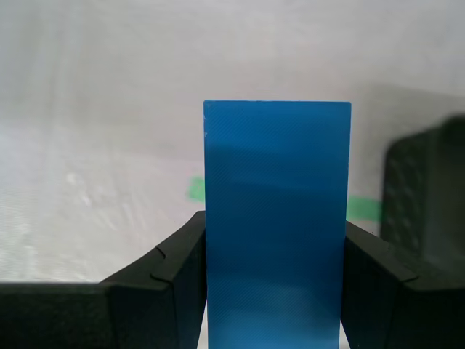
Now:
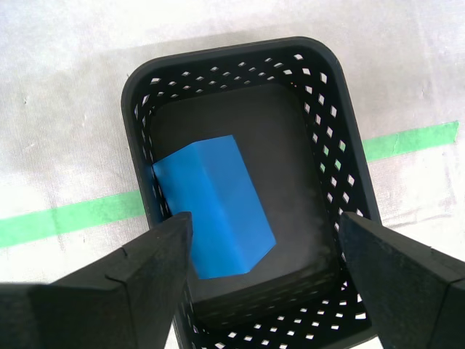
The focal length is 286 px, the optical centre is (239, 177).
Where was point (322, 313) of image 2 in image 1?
out of view
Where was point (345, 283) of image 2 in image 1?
out of view
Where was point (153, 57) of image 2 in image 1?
[406, 99]
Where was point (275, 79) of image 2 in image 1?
out of view
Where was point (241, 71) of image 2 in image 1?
out of view
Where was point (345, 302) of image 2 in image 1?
out of view
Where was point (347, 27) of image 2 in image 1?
out of view
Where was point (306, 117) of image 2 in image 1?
out of view
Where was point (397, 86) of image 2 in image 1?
out of view
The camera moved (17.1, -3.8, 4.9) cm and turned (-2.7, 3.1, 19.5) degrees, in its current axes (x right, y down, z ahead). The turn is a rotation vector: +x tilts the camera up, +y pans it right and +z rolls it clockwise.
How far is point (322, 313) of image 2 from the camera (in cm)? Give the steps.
Same point in image 1: out of view, so can't triangulate
Depth ~ 20.9 cm
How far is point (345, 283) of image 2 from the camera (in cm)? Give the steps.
Same point in image 1: out of view, so can't triangulate
Depth ~ 22.7 cm
